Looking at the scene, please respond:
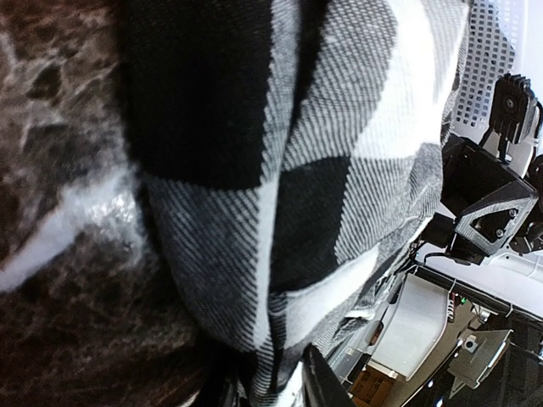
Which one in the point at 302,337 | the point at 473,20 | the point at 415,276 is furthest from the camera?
the point at 415,276

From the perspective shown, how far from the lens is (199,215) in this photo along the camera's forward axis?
0.044 meters

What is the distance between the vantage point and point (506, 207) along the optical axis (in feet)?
0.542

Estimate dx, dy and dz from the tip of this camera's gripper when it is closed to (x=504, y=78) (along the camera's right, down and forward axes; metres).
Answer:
(0.193, -0.157, 0.072)

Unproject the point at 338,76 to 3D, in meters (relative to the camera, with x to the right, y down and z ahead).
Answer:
(0.012, -0.020, 0.042)

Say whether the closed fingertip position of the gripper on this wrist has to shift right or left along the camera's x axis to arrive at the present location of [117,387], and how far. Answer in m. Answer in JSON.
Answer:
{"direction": "left", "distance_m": 0.038}

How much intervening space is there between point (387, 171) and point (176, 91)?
0.048 meters

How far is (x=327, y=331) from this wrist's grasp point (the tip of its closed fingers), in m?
0.022

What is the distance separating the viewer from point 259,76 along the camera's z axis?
0.116ft

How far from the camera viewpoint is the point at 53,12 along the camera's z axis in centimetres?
2.4

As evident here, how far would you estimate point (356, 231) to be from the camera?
69mm

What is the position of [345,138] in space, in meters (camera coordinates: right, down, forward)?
(0.015, -0.012, 0.050)

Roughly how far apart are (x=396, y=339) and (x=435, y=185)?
0.782 m

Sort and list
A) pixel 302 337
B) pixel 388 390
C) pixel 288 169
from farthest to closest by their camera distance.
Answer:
pixel 388 390 → pixel 302 337 → pixel 288 169

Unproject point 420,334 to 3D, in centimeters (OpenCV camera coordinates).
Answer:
(42.0, 35.0, 65.2)

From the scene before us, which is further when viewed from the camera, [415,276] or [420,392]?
[420,392]

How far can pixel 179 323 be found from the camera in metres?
0.066

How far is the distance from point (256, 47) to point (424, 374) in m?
6.672

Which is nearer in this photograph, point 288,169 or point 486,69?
point 288,169

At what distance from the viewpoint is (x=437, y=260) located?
28.78 inches

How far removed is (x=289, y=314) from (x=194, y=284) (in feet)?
0.086

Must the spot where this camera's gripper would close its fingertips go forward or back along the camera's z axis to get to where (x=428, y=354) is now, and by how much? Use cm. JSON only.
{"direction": "forward", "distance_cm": 54.8}

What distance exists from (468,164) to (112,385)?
0.295 meters

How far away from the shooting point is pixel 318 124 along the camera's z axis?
4.6 centimetres

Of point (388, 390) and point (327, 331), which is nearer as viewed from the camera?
point (327, 331)

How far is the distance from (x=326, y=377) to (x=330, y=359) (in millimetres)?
246

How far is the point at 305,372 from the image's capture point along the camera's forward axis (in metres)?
0.073
